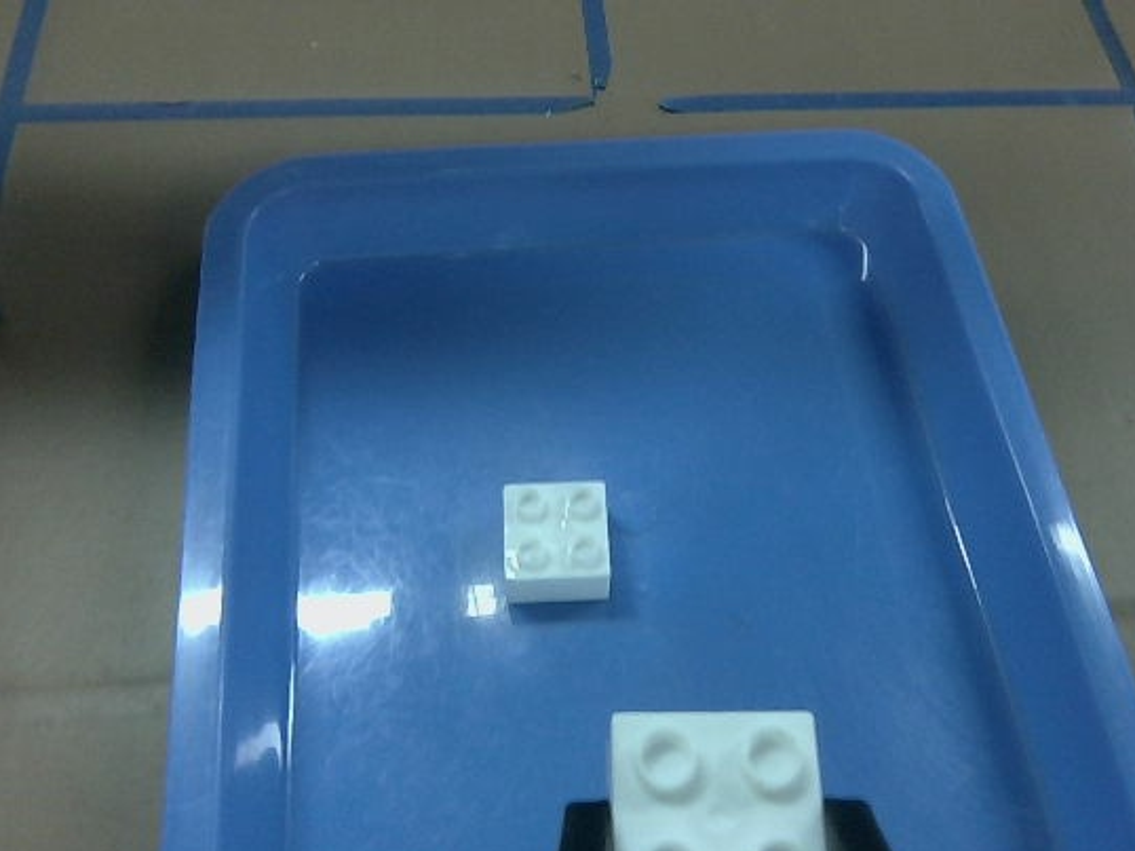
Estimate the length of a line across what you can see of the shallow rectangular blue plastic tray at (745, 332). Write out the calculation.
True size ~ 26.1 cm
Edge pixels: (183, 586), (1083, 547)
Apparent size = sqrt((1083 - 183)**2 + (586 - 547)**2) = 901 px
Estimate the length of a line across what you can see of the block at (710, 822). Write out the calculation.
True size ~ 3.1 cm
Edge pixels: (612, 825), (821, 819)
Apparent size = sqrt((821 - 612)**2 + (825 - 819)**2) = 209 px
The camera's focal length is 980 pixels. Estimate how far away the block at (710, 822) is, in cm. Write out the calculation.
Depth = focal length * true size / apparent size = 980 * 3.1 / 209 = 14.5 cm
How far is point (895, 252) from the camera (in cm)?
36.8
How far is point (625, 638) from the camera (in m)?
0.306
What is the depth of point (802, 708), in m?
0.300
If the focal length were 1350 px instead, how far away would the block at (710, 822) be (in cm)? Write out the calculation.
Depth = focal length * true size / apparent size = 1350 * 3.1 / 209 = 20.0 cm
